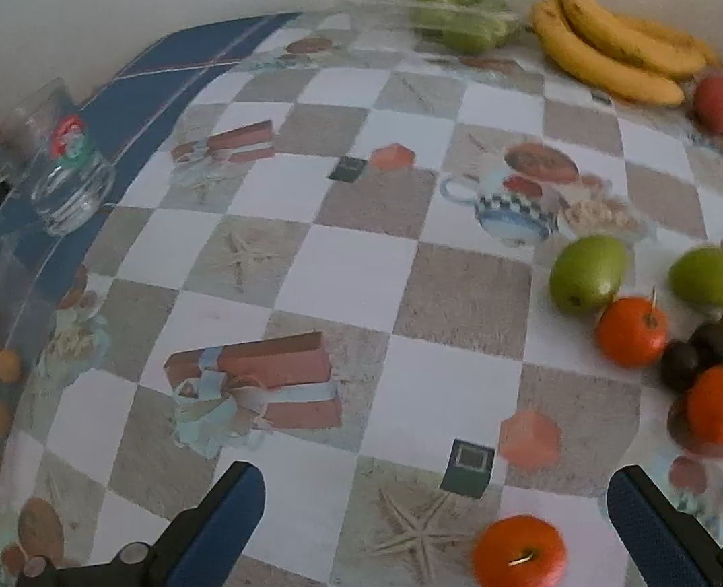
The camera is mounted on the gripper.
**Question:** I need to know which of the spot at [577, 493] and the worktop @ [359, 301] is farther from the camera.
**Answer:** The worktop @ [359, 301].

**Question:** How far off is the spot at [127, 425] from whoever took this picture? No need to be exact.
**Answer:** 19cm.

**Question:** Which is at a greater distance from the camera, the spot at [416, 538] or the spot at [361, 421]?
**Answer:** The spot at [361, 421].

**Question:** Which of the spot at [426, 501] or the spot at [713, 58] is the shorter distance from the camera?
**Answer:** The spot at [426, 501].

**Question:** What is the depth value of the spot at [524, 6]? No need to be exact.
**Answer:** 31cm.

